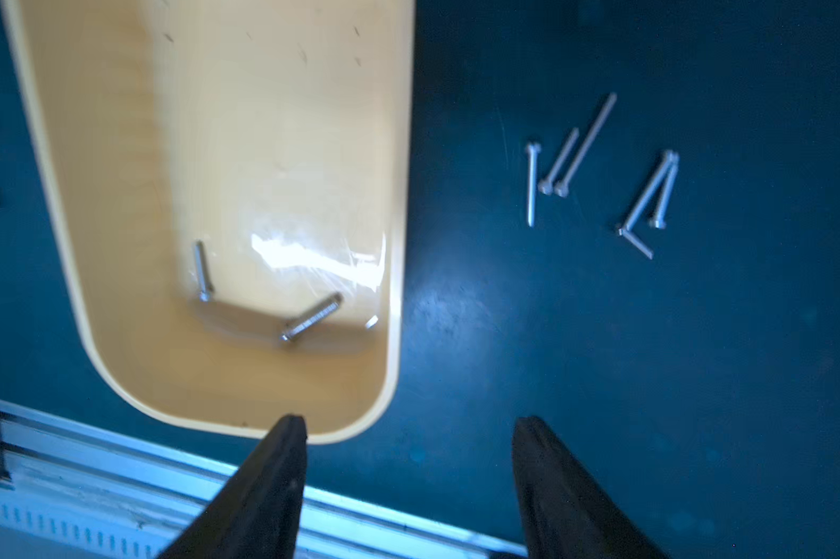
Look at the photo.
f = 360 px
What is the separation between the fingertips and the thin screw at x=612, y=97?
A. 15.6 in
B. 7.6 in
B. 7.6 in
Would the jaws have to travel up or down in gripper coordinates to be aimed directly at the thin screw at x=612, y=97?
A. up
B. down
A. up
